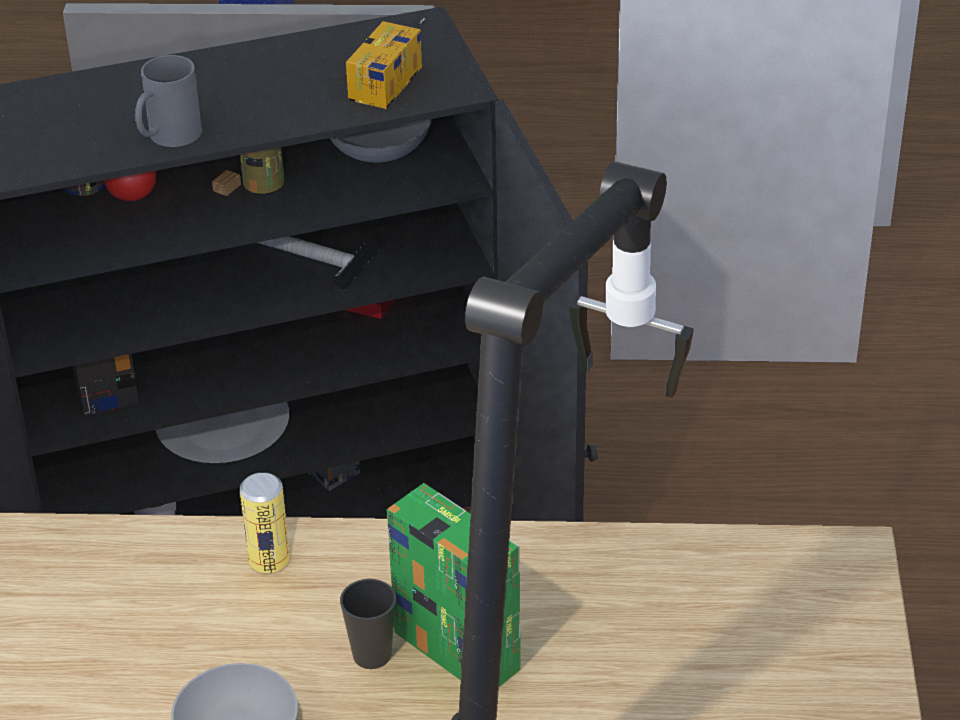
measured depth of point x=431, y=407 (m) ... 3.77
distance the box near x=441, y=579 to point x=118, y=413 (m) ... 1.16
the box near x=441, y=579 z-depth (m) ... 2.50
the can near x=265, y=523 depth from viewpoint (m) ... 2.67
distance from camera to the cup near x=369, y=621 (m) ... 2.54
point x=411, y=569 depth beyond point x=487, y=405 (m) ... 0.50
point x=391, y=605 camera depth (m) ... 2.58
